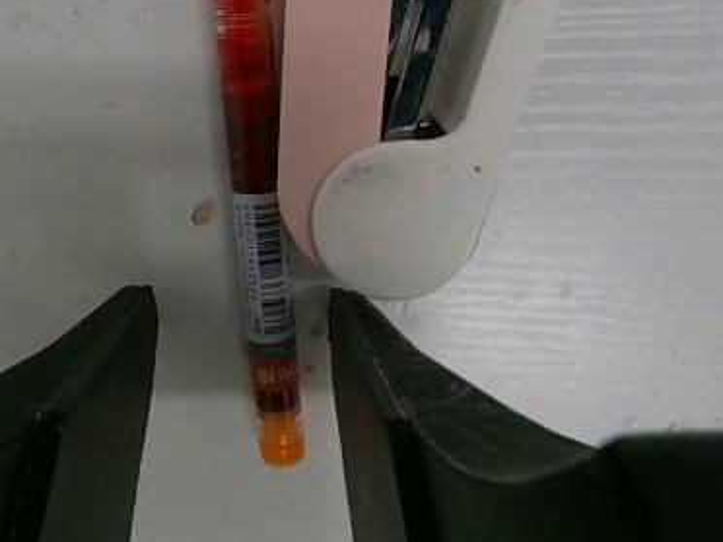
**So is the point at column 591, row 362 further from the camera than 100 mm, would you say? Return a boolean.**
True

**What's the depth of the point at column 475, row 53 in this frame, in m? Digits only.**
0.110

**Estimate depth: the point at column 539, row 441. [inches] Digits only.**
3.1

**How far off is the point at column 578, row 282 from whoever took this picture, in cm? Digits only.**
15.1

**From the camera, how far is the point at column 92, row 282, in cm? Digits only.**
14.4

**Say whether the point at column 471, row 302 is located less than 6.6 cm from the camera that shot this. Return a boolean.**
False

